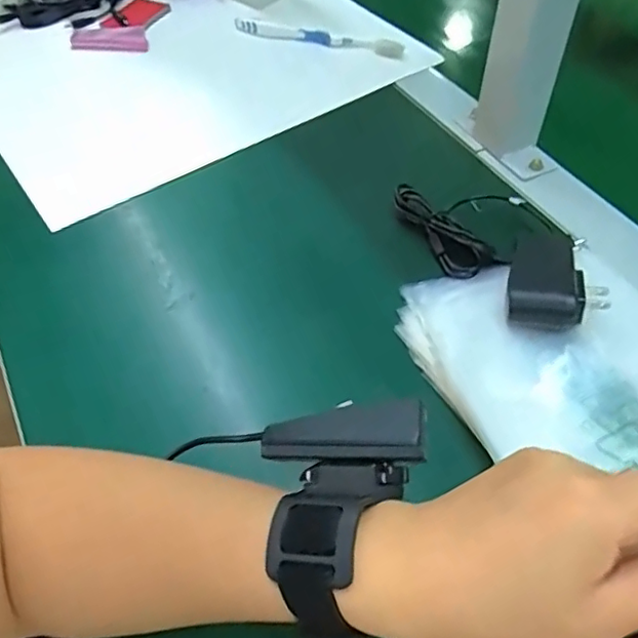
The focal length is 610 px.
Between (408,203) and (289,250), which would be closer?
(408,203)

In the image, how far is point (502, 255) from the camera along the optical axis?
16.86 inches

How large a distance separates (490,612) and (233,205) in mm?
449

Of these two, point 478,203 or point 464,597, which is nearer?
point 464,597

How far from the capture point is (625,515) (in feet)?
0.614

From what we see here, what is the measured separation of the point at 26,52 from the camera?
66.1cm

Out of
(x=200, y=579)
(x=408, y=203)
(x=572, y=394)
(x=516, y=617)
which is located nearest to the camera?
(x=516, y=617)

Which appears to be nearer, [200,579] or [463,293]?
[200,579]

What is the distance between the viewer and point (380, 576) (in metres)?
0.214

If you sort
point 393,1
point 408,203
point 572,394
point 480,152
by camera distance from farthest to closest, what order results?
point 393,1
point 480,152
point 408,203
point 572,394

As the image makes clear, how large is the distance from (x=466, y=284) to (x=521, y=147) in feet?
0.550

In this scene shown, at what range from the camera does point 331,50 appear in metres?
0.639

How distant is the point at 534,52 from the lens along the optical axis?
46.4cm

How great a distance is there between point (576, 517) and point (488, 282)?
25.2 cm

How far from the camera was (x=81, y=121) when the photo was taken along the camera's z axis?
74.9 centimetres

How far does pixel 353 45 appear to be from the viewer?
63.7 cm

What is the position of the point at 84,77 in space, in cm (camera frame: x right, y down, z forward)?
(-26.7, -27.5, 68.9)

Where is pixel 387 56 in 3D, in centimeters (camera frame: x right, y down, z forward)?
(7.1, -27.3, 62.5)

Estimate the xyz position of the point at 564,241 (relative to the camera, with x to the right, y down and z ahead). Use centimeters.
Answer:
(16.5, -5.2, 40.3)

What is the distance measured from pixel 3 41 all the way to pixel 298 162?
14.62 inches

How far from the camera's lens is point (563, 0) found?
0.428m

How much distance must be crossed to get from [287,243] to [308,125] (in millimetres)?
121

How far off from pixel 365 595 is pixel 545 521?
0.068 m
